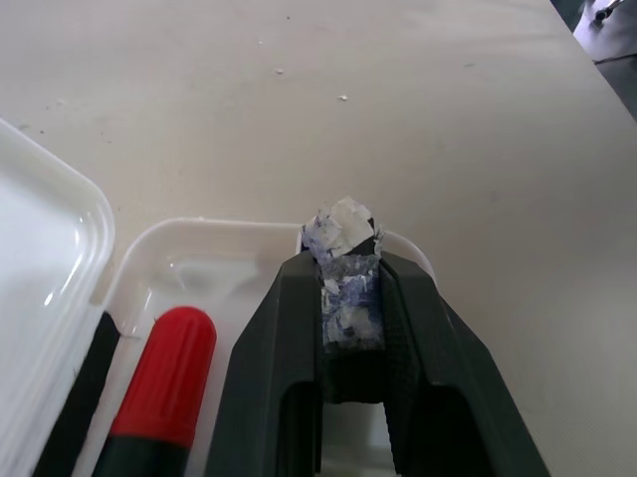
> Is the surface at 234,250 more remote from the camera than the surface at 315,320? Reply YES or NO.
YES.
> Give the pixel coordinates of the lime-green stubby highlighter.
I'd need a view that shows the lime-green stubby highlighter, and this one doesn't.
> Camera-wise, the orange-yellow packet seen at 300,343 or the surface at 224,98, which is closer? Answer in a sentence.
I don't see the orange-yellow packet anywhere in the frame.
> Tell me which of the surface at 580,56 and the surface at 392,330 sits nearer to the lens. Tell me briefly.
Going with the surface at 392,330.
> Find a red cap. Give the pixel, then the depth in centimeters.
164,369, 10.1 cm
